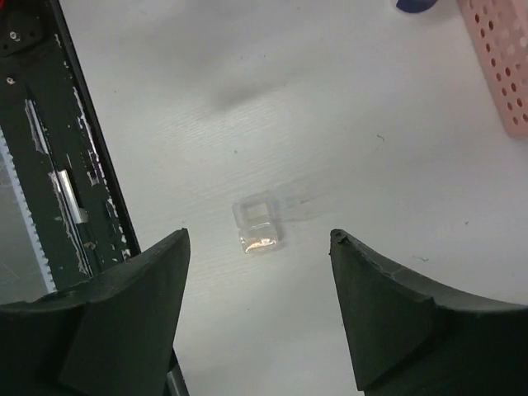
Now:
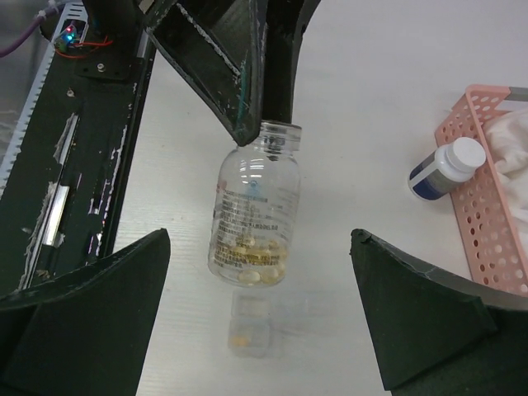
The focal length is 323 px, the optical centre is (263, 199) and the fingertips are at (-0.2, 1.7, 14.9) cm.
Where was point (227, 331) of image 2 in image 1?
[238, 240]
